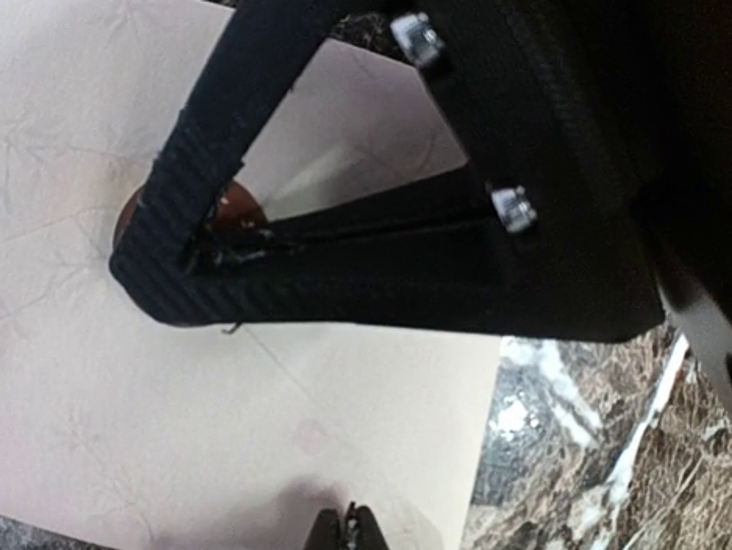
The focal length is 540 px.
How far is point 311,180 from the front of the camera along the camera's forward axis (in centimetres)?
10.4

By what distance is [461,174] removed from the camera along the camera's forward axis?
9.0 cm

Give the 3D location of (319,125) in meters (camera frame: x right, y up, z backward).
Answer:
(-0.009, 0.030, -0.106)

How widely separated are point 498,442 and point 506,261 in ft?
0.20

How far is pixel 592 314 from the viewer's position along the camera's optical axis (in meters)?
0.06

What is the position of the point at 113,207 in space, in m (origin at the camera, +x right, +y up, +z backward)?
(-0.047, 0.012, -0.092)

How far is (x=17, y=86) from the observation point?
0.09 metres

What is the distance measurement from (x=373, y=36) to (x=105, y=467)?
10.5 cm

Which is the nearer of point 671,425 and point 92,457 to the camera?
point 92,457

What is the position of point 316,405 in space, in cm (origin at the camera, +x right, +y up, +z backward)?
(-0.9, -2.5, -10.0)

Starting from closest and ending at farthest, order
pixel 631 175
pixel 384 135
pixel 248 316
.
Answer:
1. pixel 631 175
2. pixel 248 316
3. pixel 384 135

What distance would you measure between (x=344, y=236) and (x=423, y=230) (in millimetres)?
13

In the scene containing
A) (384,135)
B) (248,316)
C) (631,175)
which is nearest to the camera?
(631,175)

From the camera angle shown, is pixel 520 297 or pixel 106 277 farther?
pixel 106 277

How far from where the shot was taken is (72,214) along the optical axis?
0.09m

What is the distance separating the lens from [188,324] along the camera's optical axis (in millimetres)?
85

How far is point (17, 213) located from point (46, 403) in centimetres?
3.6

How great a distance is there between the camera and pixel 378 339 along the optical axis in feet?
0.34

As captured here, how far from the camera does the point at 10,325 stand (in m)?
0.08

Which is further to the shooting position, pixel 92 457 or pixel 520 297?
pixel 92 457

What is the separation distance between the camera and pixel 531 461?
0.11 meters

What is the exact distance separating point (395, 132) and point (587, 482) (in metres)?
0.09

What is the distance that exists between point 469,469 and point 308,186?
68mm
